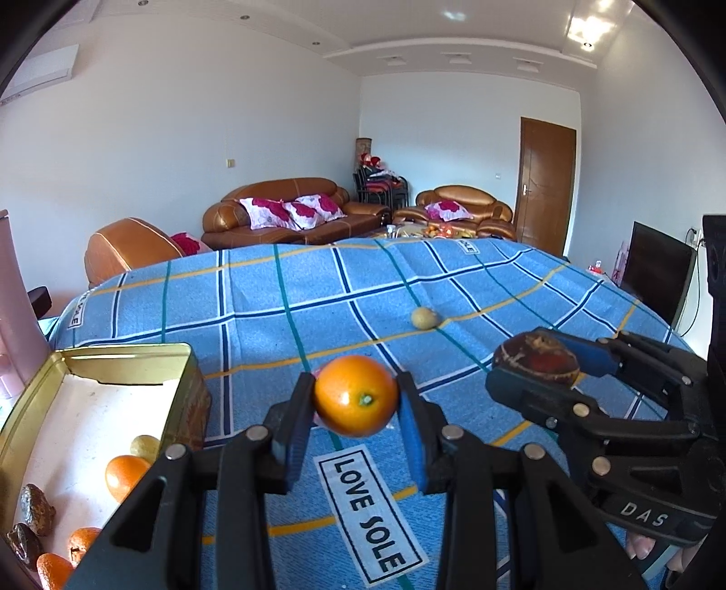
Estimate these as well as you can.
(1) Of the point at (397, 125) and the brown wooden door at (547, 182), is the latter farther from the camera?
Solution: no
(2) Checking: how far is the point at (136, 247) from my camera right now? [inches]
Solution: 35.2 in
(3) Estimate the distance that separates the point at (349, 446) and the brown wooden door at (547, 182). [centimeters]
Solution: 446.7 cm
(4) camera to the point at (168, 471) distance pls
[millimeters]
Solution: 54 mm
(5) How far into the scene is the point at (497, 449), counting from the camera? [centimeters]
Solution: 7.1 cm
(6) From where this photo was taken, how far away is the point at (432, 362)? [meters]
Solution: 0.258 m
